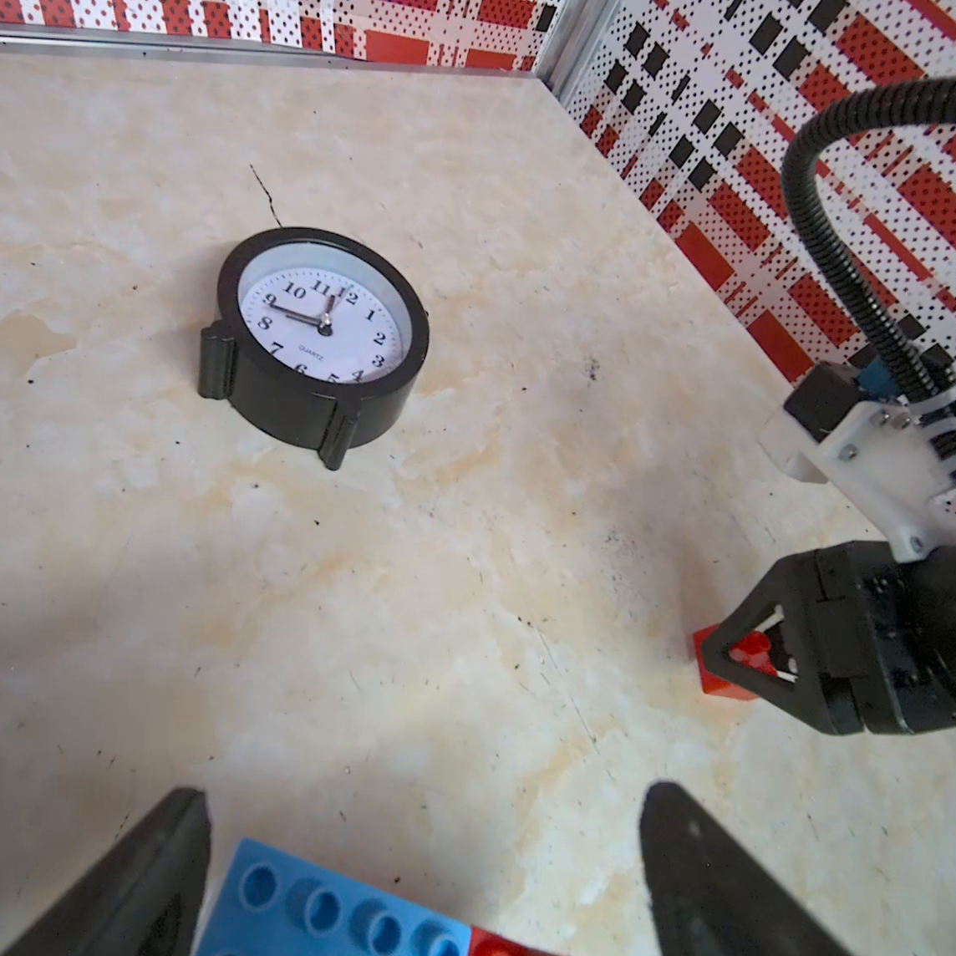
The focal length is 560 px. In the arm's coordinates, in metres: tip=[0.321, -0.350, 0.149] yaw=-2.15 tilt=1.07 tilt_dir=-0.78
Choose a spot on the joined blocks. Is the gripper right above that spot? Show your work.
Joined blocks: at (333, 921)
Where the gripper would land: (290, 850)
Gap right in the image ~ 0.000 m
Gap up in the image ~ -0.016 m
Image right, in the arm's axes = (cos(yaw), sin(yaw)) = (cos(-2.15), sin(-2.15)) = (-0.547, -0.837)
Image up, in the arm's axes = (-sin(yaw), cos(yaw)) = (0.837, -0.547)
Move = gap right * image right + gap up * image up = 0.000 * (-0.547, -0.837) + (-0.016) * (0.837, -0.547) = (-0.013, 0.009) m
Goal = tip + move = (0.321, -0.350) + (-0.013, 0.009) = (0.308, -0.341) m
Distance to move = sqrt((-0.013)**2 + 0.009**2) = 0.016 m
Lined up (within 0.02 m)? 0.016 < 0.02, so yes
